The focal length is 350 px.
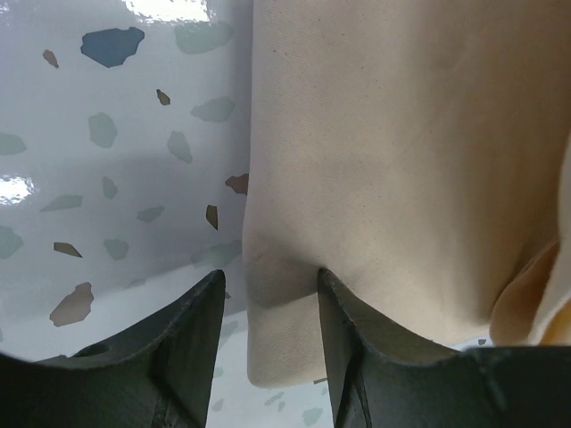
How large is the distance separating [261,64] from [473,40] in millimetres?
104

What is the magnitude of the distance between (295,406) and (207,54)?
0.23m

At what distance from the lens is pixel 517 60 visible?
0.17 meters

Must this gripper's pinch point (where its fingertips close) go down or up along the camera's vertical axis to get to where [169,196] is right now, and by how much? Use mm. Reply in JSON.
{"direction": "up", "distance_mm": 33}

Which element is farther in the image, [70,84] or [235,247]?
[235,247]

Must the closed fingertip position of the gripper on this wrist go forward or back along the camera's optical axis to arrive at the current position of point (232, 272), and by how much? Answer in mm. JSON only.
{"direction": "forward", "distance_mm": 23}

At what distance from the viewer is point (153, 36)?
0.12 meters

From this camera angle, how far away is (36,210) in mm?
122

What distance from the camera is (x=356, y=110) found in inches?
5.39

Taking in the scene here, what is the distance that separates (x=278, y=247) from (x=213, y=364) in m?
0.05

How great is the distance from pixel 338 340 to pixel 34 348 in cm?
12.8

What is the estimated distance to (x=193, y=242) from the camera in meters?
0.15

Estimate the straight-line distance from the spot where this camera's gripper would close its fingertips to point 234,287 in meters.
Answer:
0.04

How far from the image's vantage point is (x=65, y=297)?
0.14 metres

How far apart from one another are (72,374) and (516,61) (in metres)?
0.21

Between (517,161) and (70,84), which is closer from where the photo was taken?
(70,84)

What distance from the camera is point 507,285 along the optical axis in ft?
0.65

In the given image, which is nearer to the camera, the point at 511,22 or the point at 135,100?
the point at 135,100

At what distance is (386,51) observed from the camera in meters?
0.14

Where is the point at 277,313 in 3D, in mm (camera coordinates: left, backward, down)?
(6, -149, 41)

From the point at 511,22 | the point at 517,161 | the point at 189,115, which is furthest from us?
the point at 517,161

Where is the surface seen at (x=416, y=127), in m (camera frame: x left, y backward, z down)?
(-0.055, -0.153, -0.040)

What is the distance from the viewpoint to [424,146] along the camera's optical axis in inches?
6.22

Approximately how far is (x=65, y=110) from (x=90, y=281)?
0.07m

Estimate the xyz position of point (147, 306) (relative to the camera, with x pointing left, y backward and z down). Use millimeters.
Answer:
(65, -158, 41)

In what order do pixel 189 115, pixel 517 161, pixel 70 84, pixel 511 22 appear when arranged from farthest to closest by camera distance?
pixel 517 161 > pixel 511 22 > pixel 189 115 > pixel 70 84

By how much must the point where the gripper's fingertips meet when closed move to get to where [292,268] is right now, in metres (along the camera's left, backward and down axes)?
(-0.009, 0.003, -0.003)
